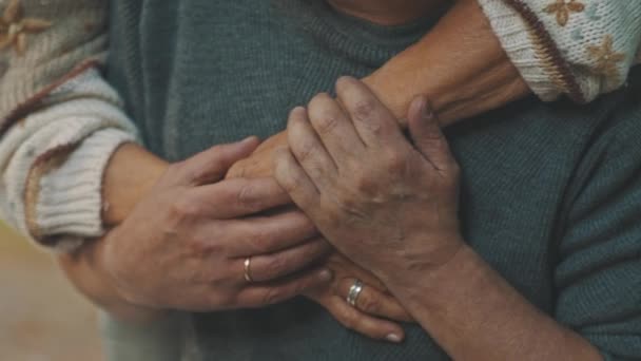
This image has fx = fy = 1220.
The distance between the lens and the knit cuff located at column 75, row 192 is 0.89 m.
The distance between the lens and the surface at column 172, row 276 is 0.86 m.
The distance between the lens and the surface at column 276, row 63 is 0.85 m.
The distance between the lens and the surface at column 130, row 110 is 0.97 m.
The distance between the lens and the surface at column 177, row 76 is 0.90 m.
